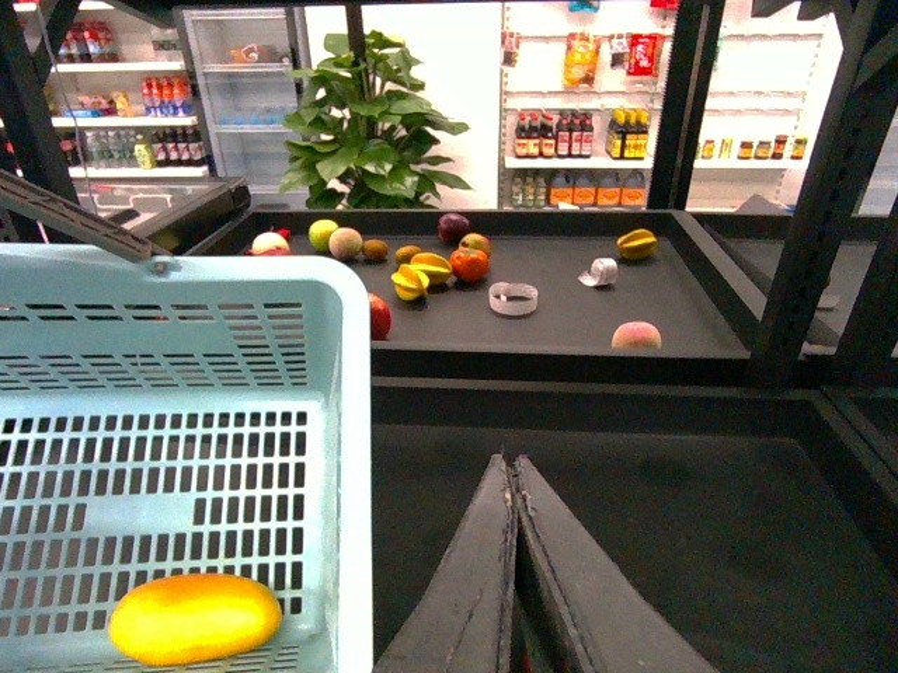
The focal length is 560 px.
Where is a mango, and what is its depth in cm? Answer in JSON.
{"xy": [194, 616], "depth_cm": 39.1}
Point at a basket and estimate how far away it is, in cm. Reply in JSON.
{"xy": [183, 296], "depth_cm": 36.3}
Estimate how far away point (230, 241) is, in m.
1.414
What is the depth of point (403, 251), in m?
1.304
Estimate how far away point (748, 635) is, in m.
0.533
